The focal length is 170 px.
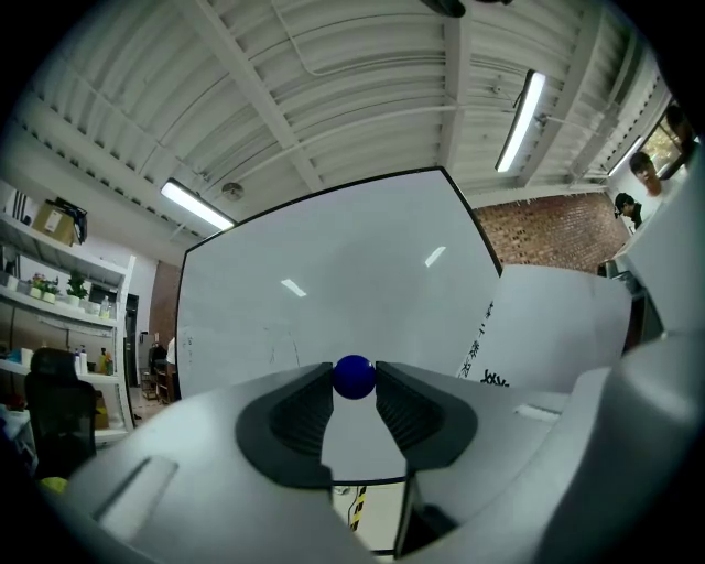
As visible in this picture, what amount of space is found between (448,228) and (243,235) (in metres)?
0.67

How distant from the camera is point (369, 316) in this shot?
0.37 m

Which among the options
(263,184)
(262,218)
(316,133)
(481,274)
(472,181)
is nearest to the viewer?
(481,274)

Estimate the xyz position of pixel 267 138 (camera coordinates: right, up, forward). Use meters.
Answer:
(-0.730, 1.237, 1.072)

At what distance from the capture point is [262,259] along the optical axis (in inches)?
18.83

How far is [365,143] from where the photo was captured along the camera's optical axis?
1326mm

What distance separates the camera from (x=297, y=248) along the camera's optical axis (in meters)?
0.47

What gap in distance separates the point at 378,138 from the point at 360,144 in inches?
7.13

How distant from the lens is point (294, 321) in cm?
40.3

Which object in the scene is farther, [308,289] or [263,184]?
[263,184]

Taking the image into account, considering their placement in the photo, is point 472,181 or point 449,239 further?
point 472,181

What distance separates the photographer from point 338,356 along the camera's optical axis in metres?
0.36

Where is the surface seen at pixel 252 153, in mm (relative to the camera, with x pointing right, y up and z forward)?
(-904, 1169, 1158)

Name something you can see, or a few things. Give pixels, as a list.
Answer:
- sheet (550, 332)
- round blue magnet (355, 373)

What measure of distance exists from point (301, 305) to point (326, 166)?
1676mm

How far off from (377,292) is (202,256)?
2.352 ft

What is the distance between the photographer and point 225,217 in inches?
51.82

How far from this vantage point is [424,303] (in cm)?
36.0
